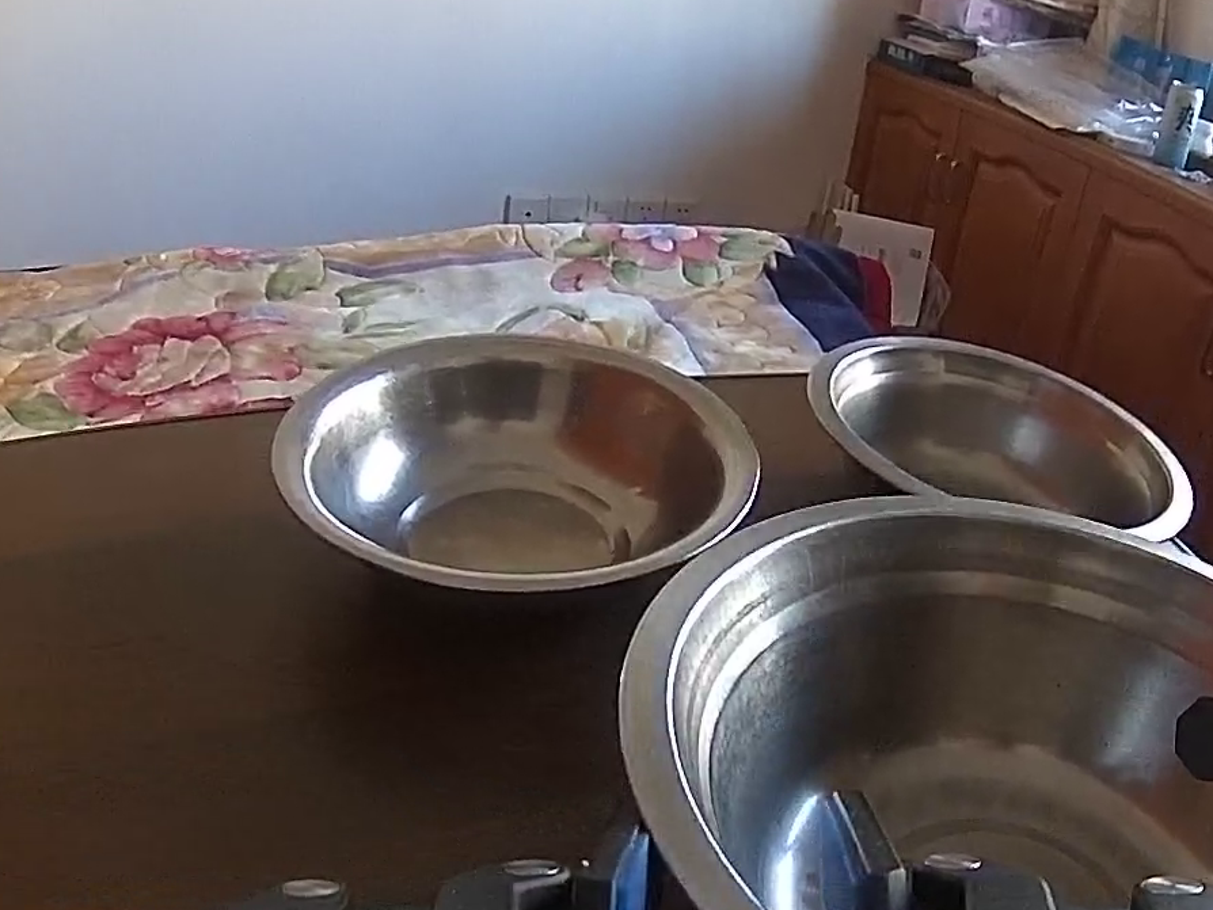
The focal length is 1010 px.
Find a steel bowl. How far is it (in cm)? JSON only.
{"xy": [457, 463], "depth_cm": 29.1}
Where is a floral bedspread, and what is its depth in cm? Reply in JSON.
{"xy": [171, 322], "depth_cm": 92.2}
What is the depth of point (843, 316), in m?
1.190
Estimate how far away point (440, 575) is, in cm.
21.4
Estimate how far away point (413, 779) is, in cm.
21.1
